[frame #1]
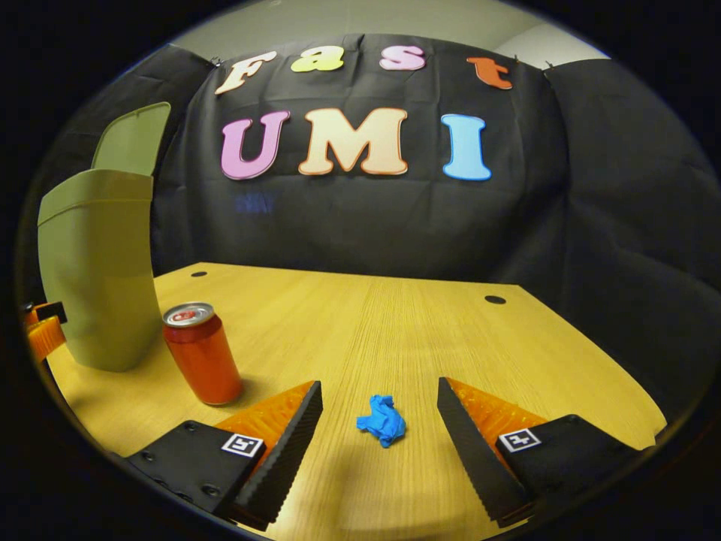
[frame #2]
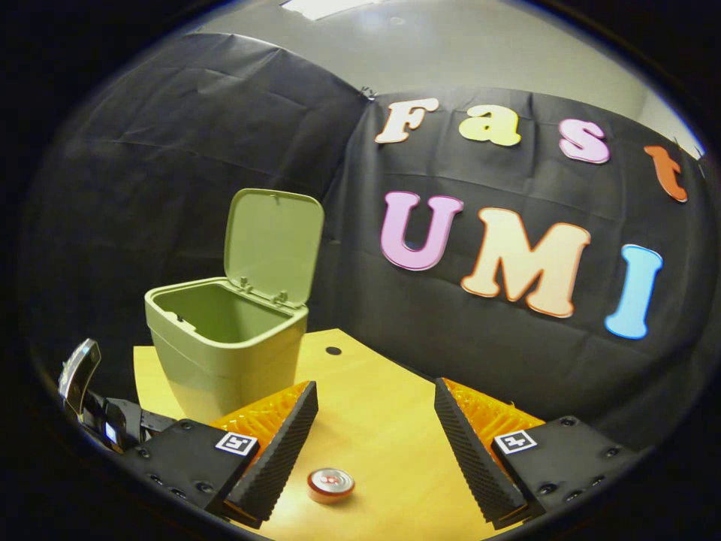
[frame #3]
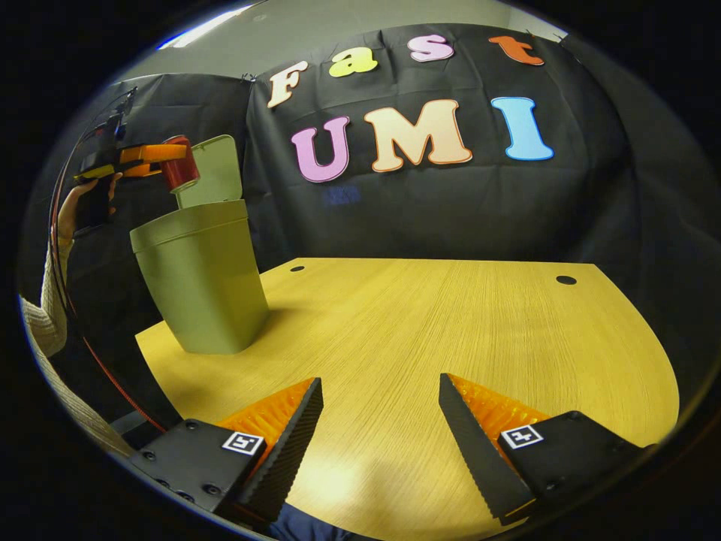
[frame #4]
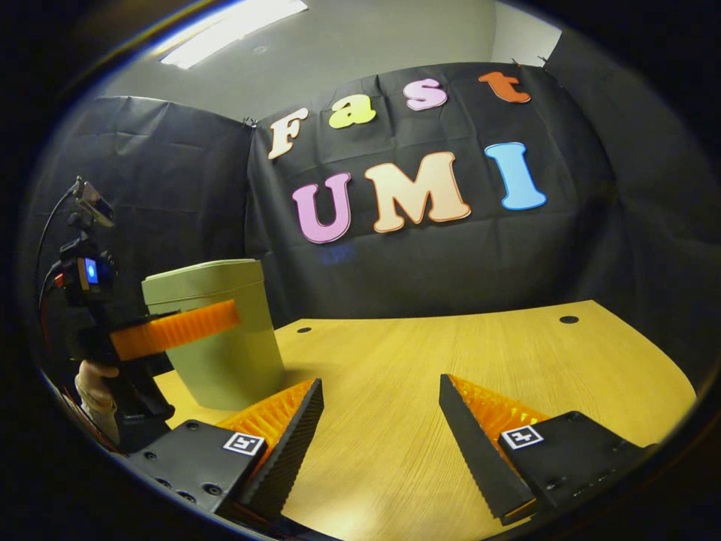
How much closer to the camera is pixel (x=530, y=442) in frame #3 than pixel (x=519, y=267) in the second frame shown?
54.8 cm

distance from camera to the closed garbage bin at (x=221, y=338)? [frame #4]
31.6 cm

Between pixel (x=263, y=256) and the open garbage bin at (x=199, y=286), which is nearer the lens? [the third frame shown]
The open garbage bin at (x=199, y=286)

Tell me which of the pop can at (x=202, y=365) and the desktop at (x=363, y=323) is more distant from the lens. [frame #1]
The desktop

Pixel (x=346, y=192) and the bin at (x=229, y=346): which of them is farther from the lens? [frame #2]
Pixel (x=346, y=192)

